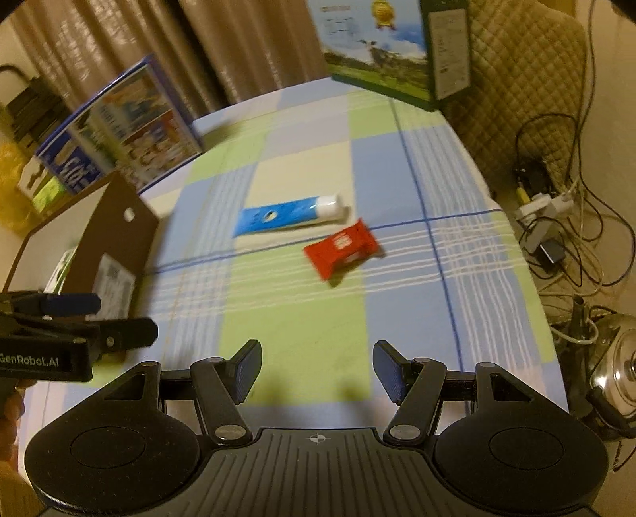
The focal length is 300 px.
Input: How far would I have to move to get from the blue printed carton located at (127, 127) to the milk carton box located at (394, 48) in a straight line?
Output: 463 millimeters or so.
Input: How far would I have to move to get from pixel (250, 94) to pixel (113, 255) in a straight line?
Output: 1422 millimeters or so.
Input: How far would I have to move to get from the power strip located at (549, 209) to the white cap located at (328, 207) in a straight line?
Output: 480 millimeters or so.
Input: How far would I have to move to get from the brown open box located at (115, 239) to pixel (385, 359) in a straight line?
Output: 377 millimeters or so.
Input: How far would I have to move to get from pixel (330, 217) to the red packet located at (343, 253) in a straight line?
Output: 56 millimeters or so.
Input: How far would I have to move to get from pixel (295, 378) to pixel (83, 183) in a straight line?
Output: 543 millimeters or so.
